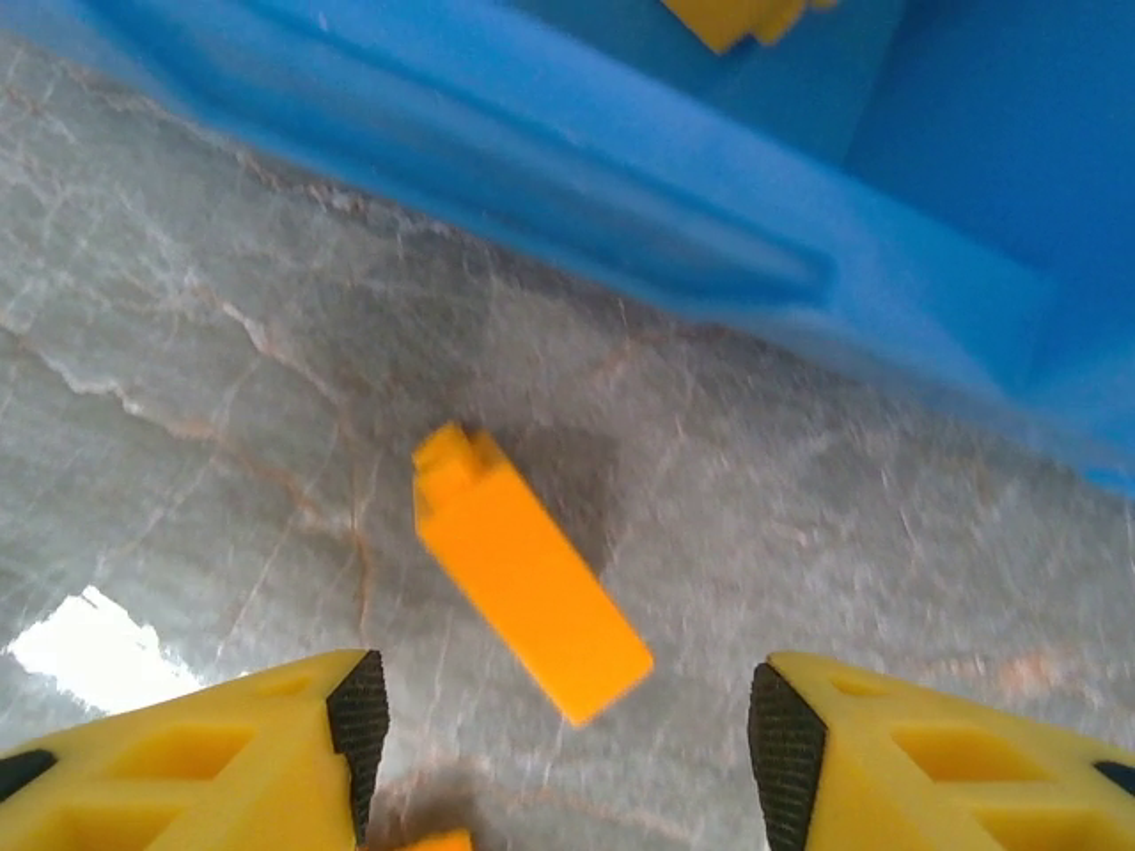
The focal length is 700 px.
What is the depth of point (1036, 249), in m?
0.084
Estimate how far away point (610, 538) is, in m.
0.132
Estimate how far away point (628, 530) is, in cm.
13.2
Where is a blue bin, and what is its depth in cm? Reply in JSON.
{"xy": [829, 240], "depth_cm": 7.1}
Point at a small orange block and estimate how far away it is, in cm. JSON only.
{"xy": [486, 527], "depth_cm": 9.4}
